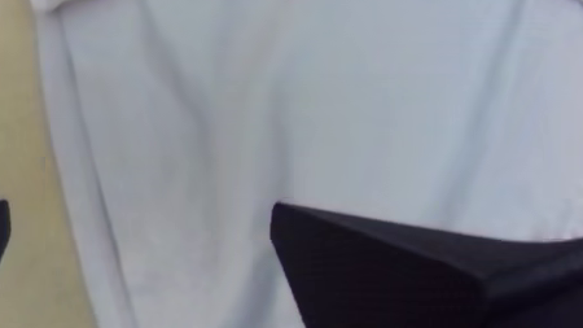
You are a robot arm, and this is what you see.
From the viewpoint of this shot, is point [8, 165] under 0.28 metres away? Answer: Yes.
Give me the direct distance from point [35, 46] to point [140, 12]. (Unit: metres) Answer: ~0.055 metres.
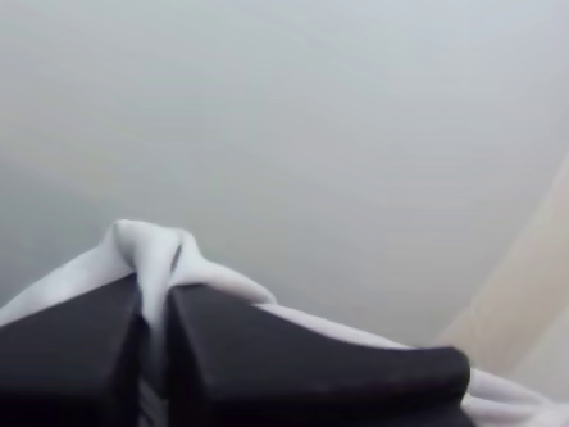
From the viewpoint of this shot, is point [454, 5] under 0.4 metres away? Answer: No.
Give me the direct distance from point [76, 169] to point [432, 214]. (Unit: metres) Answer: ~0.662 metres.
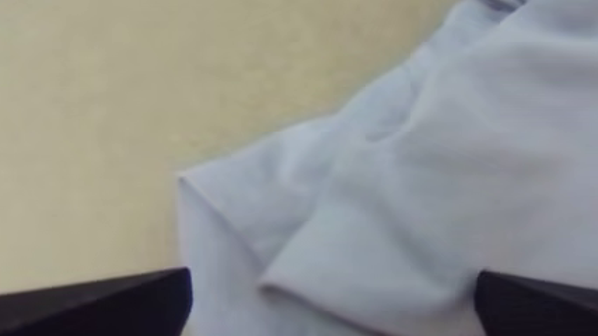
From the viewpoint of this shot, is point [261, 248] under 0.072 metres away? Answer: No.
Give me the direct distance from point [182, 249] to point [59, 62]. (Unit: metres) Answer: ~0.129 metres.
